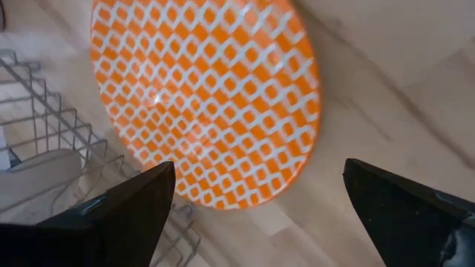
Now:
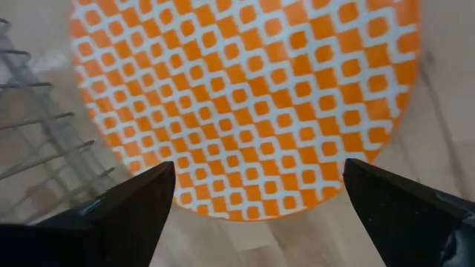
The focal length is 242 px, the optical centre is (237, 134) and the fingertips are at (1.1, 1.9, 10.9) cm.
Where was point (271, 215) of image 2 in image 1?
[266, 197]
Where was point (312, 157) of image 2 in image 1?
[280, 140]
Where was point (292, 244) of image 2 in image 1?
[307, 221]
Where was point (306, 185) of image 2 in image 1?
[283, 165]
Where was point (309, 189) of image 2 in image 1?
[286, 168]
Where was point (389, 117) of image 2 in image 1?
[312, 89]
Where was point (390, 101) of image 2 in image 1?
[306, 74]
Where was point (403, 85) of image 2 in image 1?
[308, 59]
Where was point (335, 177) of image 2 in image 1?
[299, 152]
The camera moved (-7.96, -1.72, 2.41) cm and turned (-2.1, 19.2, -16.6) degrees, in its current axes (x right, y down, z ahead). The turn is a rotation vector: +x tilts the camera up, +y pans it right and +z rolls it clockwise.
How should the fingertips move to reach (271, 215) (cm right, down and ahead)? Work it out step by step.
Match in image 1: (266, 197)
Lens distortion: small
Without the rotation = (266, 197) rotated by (2.1, -19.2, 16.6) degrees = (167, 183)
Disparity in x = 167 - 271 = -104 px
Pixels from centre = 167 - 237 = -70 px
Depth = (focal length · move right - pixels from centre · move ahead) / disparity = (242 · (-7.96) - (-70) · 2.41) / (-104) = (-1926.32 - (-168.7)) / (-104) = -1757.62 / (-104) = 16.9 cm
Right of the camera = (x - centre x) · depth / focal length = (271 - 237) · 16.9 / 242 = 2.4 cm
Down from the camera = (y - centre y) · depth / focal length = (215 - 134) · 16.9 / 242 = 5.7 cm
Offset = (right, down, depth) - fingertips = (2.4, 5.7, 16.9) - (1.1, 1.9, 10.9) = (1.3, 3.8, 6.0) cm
Between the fingers? no
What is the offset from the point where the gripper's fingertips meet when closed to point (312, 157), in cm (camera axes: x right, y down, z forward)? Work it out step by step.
Match in image 1: (280, 140)
Lens distortion: small
Without the rotation = (280, 140) rotated by (2.1, -19.2, 16.6) degrees = (197, 131)
Disparity in x = 197 - 312 = -115 px
Pixels from centre = 197 - 237 = -40 px
Depth = (focal length · move right - pixels from centre · move ahead) / disparity = (242 · (-7.96) - (-40) · 2.41) / (-115) = (-1926.32 - (-96.4)) / (-115) = -1829.92 / (-115) = 15.9 cm
Right of the camera = (x - centre x) · depth / focal length = (312 - 237) · 15.9 / 242 = 4.9 cm
Down from the camera = (y - centre y) · depth / focal length = (157 - 134) · 15.9 / 242 = 1.5 cm
Offset = (right, down, depth) - fingertips = (4.9, 1.5, 15.9) - (1.1, 1.9, 10.9) = (3.8, -0.4, 5.0) cm
Between the fingers? no
